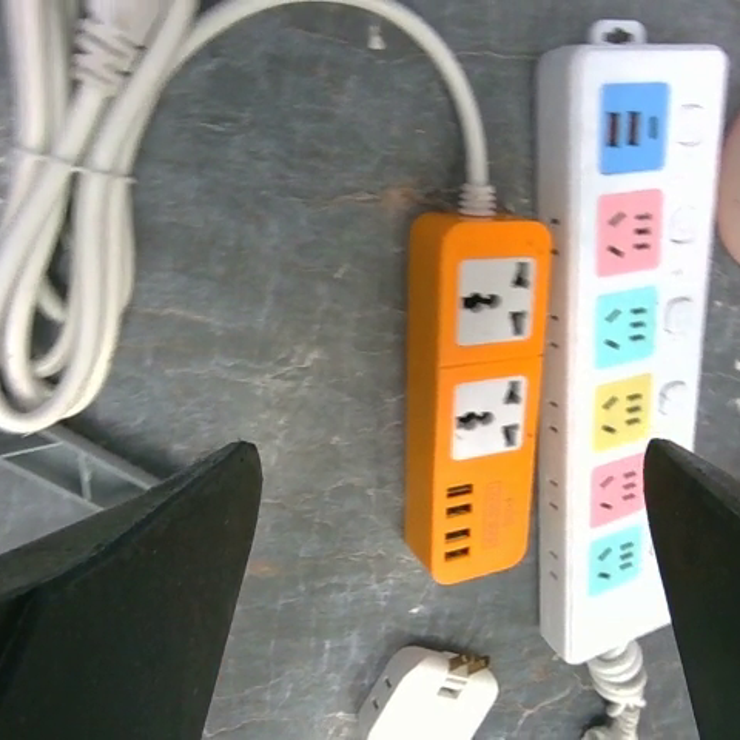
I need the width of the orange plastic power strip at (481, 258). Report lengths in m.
I'd say 0.056 metres.

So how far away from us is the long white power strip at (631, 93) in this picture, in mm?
Somewhere near 261 millimetres.

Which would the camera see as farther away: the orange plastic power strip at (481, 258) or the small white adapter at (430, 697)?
The farther one is the small white adapter.

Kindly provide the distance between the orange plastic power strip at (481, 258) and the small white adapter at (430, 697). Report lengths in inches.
Around 8.8 inches, point to point.

